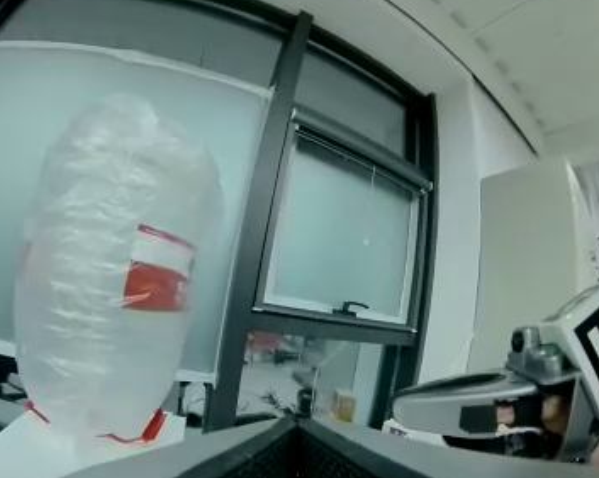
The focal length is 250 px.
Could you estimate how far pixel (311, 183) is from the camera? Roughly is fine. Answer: ~114cm
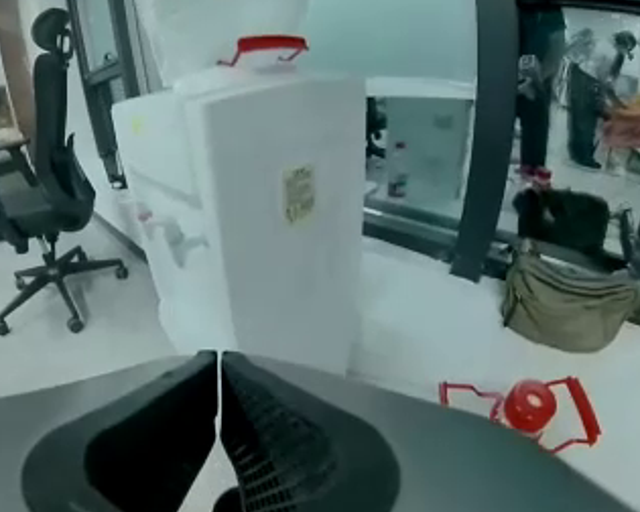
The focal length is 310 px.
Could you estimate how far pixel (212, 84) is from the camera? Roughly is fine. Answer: ~28cm
